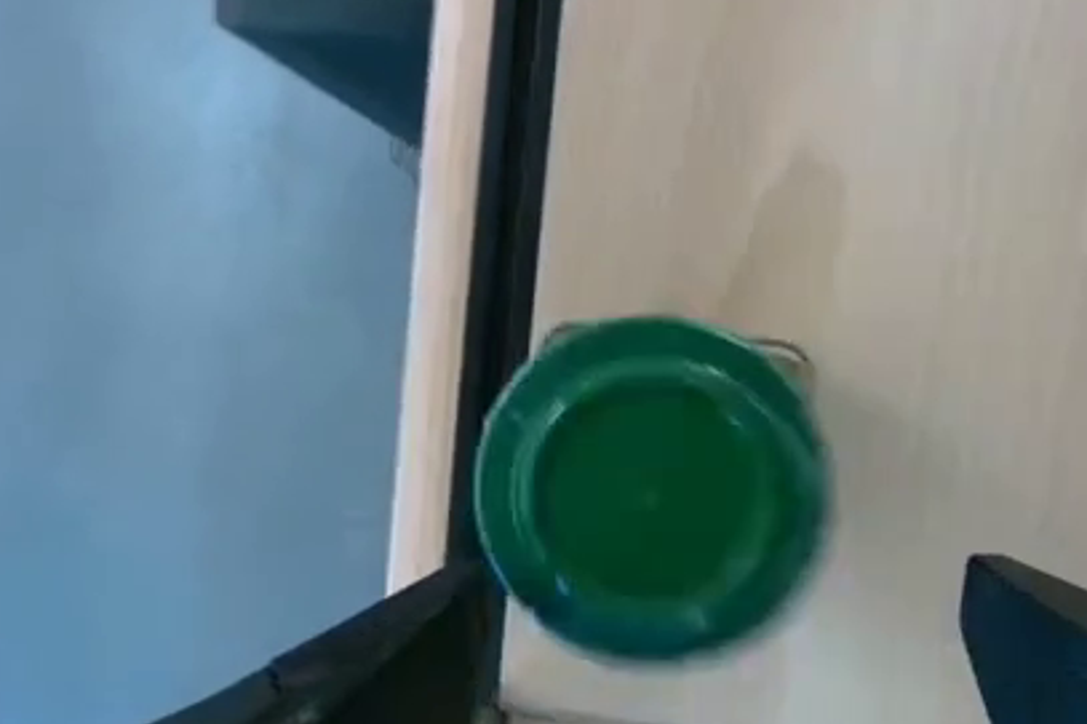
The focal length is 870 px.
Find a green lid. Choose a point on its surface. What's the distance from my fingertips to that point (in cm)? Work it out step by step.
Where the fingertips would meet: at (727, 594), depth ≈ 11.0 cm
Green lid: at (650, 460), depth ≈ 10.3 cm
Forward = object depth − fingertip depth = 10.3 − 11.0 = -0.7 cm
Right of the fingertips ≈ -1.0 cm
Down from the fingertips ≈ -1.7 cm
Total distance = √(forward² + right² + down²) = √((-0.7)² + (-1.0)² + (-1.7)²) = 2.1 cm
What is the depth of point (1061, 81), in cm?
19.4
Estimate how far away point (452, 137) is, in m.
0.237
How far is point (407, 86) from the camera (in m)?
0.585
